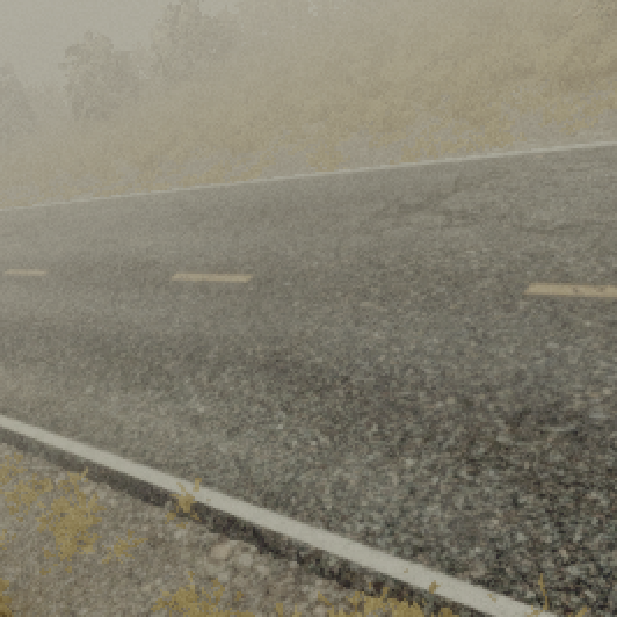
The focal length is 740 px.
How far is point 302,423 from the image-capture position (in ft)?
24.7

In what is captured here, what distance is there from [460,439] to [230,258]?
616 centimetres

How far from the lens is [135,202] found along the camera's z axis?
17.0 m

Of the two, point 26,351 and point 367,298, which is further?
point 26,351

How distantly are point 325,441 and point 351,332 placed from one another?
6.01 ft

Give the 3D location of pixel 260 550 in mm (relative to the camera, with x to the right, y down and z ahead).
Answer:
(-429, 2161, 6361)

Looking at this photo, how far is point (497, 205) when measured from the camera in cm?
1029

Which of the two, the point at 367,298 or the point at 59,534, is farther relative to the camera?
the point at 367,298

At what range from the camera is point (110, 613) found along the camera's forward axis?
6.26 m

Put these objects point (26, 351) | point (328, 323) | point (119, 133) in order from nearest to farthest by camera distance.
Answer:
point (328, 323), point (26, 351), point (119, 133)

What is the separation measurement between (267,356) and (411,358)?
1.84m

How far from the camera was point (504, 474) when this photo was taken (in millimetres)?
6071

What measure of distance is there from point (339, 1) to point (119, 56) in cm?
892

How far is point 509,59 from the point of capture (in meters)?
16.0

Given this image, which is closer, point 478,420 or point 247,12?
point 478,420

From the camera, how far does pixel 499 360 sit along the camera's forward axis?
7329 mm

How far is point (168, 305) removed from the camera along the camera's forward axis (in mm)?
11162

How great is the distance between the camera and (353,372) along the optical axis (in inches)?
314

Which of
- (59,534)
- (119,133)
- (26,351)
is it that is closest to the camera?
(59,534)

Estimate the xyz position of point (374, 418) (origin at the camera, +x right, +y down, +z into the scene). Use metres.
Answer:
(0.59, 1.09, 7.20)

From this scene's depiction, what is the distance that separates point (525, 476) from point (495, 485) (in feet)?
0.76

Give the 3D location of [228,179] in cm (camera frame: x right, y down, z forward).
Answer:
(-182, -265, 1646)

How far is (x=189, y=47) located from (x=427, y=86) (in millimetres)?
13705
